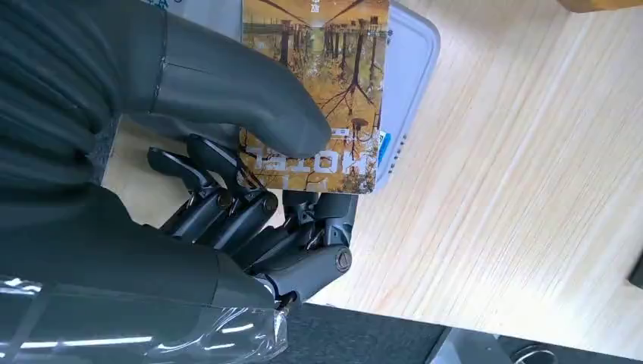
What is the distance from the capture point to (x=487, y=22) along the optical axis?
0.602 feet

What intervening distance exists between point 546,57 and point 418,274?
0.529ft

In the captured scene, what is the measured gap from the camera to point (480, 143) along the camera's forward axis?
20.9cm

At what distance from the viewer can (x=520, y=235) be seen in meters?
0.246

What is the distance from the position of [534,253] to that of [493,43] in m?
0.168

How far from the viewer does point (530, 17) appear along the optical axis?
0.622ft

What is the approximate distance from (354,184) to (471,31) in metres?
0.127

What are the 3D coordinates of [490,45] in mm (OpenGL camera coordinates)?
(97, 81, -188)

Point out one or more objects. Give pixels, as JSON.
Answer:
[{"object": "card", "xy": [318, 83]}, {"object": "sensor", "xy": [409, 83]}]

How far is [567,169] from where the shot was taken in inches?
9.34

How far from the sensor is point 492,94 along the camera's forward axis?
20.0cm

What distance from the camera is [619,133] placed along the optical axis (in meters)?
0.239

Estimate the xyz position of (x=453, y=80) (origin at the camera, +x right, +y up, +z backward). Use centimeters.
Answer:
(7.6, 6.1, -18.9)

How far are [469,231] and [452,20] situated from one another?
138 mm

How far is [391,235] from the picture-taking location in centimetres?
21.3
